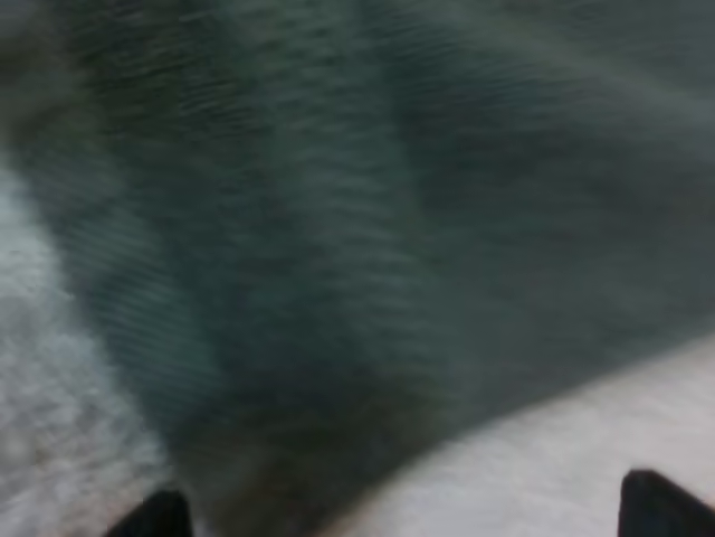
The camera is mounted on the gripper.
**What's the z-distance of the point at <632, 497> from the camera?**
0.079 metres

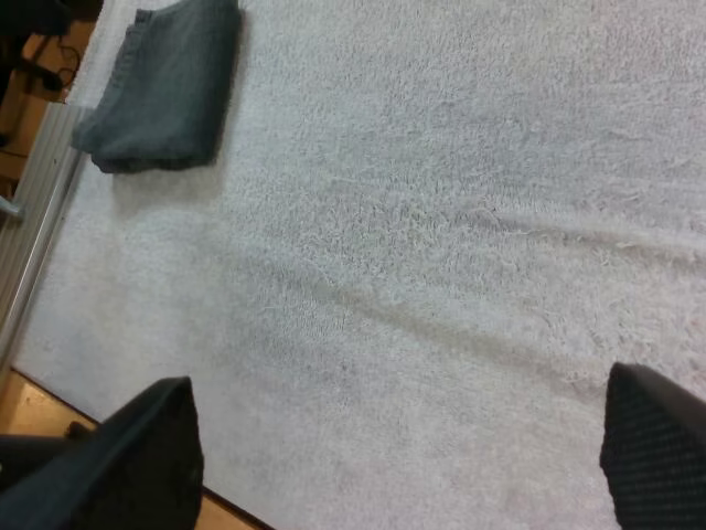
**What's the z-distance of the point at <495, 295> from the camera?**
0.367 metres

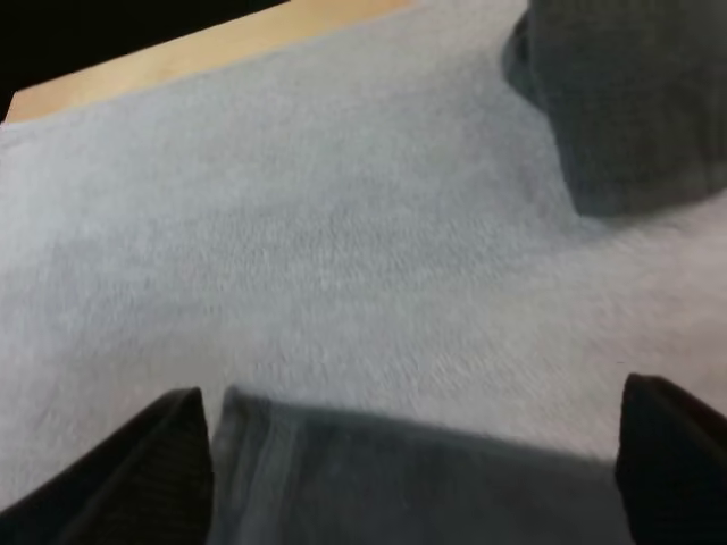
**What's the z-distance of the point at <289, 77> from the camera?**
0.504 metres

